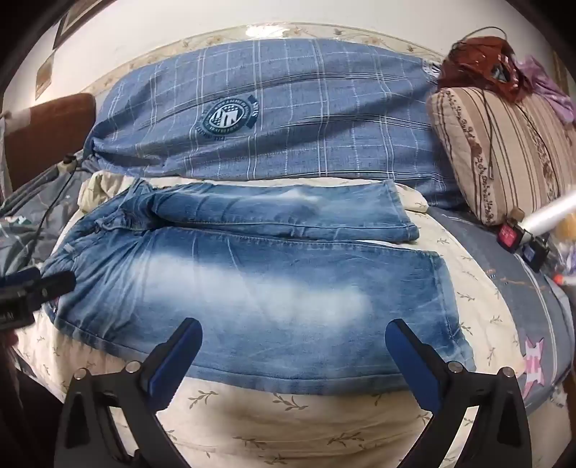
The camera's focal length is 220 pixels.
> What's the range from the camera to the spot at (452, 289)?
18.3cm
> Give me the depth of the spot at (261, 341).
17.0cm
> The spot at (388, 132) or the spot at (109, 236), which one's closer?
the spot at (109, 236)
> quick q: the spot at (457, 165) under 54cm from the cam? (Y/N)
Y
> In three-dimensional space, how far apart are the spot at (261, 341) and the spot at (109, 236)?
31.2cm
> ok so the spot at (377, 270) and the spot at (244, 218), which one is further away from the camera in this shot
the spot at (244, 218)
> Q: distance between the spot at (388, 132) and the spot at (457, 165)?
18.3cm
